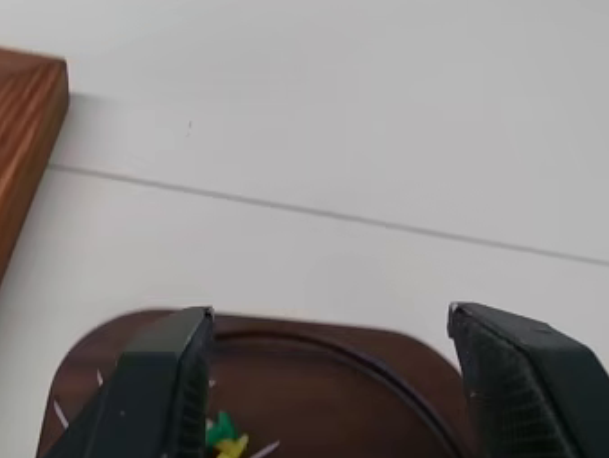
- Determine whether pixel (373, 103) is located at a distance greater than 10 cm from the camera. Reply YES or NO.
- YES
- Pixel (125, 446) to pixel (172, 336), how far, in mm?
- 22 mm
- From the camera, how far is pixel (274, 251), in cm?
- 18.2 cm
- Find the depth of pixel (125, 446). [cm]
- 6.5 cm
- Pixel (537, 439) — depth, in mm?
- 73 mm
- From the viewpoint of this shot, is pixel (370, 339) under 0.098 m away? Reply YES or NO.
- NO
